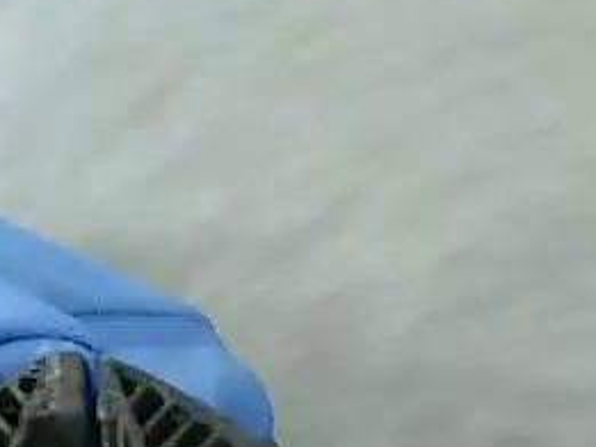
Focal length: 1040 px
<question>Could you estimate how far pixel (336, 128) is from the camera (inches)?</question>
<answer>15</answer>
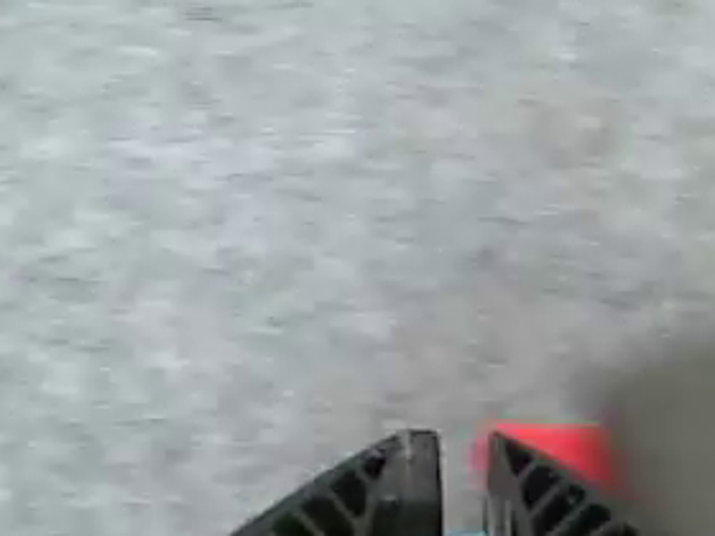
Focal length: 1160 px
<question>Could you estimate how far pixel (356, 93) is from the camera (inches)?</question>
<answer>10</answer>
